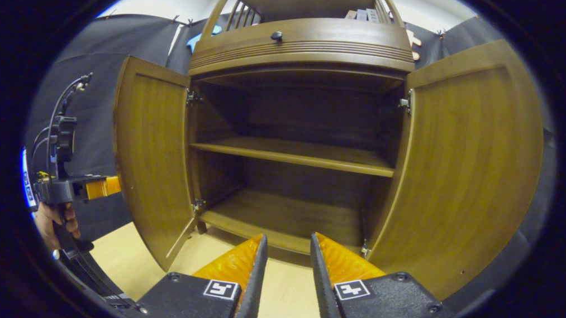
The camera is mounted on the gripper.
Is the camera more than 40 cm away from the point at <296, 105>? Yes.
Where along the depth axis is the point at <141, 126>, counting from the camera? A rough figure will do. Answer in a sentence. Measured from the camera, the point at <141, 126> is 31 cm away.
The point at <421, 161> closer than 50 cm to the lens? Yes.
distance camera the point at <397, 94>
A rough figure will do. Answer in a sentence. The distance from the camera to the point at <397, 94> is 32 cm.
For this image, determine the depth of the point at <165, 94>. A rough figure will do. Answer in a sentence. The point at <165, 94> sits 36 cm from the camera.
